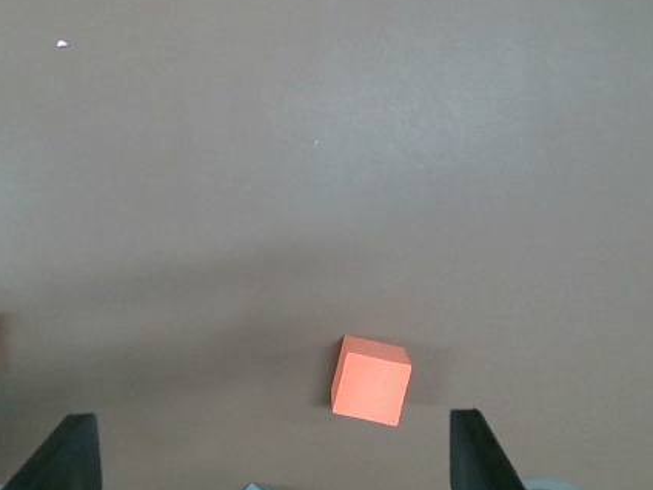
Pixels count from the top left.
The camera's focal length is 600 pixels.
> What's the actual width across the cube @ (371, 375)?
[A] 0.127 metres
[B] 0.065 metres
[B] 0.065 metres
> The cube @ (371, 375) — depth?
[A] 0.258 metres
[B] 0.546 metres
[B] 0.546 metres
